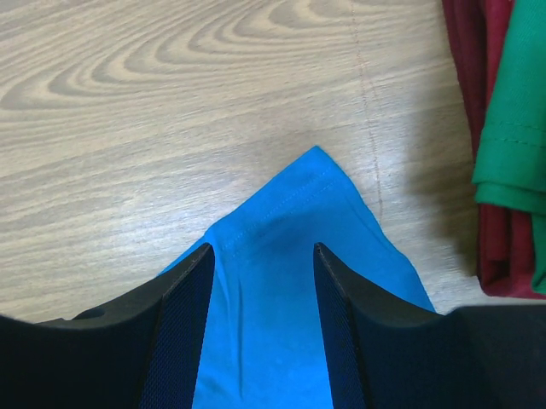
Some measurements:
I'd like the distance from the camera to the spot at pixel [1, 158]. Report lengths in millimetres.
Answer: 205 mm
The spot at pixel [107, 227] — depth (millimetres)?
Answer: 199 mm
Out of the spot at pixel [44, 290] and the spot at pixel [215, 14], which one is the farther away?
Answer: the spot at pixel [44, 290]
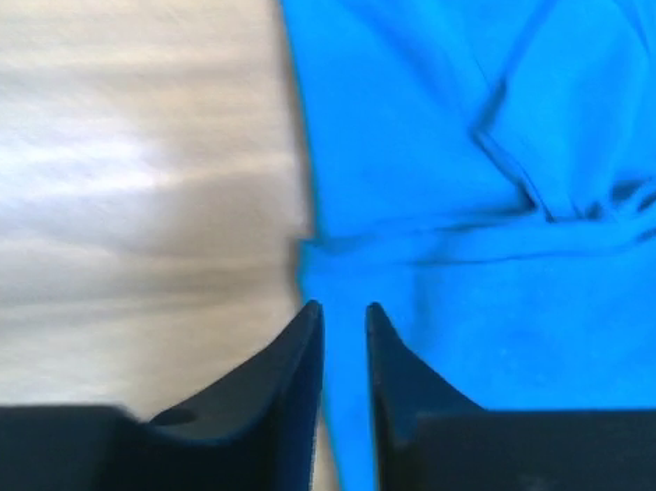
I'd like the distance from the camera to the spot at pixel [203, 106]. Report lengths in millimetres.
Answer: 185 mm
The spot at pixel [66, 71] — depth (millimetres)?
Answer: 174 mm
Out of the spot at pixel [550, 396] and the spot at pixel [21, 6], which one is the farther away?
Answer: the spot at pixel [550, 396]
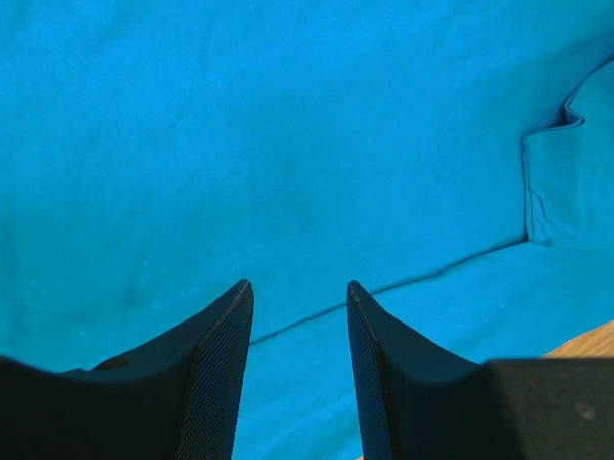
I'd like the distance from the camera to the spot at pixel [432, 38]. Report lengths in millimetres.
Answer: 233 mm
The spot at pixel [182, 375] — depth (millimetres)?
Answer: 69 mm
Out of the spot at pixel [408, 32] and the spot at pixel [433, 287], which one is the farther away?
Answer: the spot at pixel [433, 287]
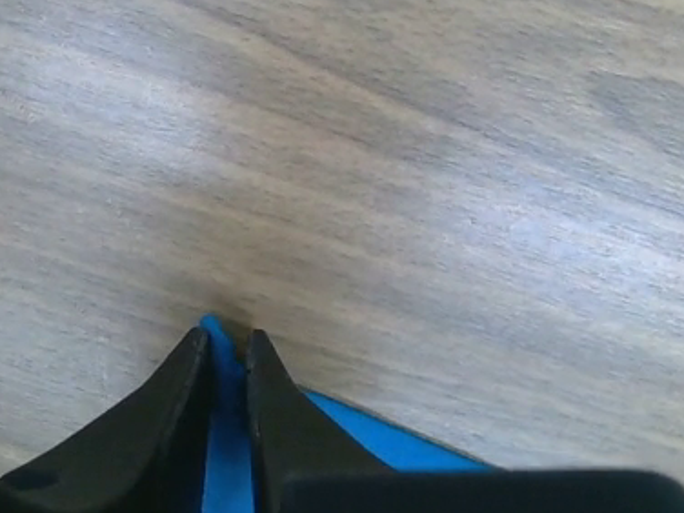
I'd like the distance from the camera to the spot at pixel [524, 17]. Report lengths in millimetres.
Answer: 143 mm
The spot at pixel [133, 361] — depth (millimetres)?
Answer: 150 mm
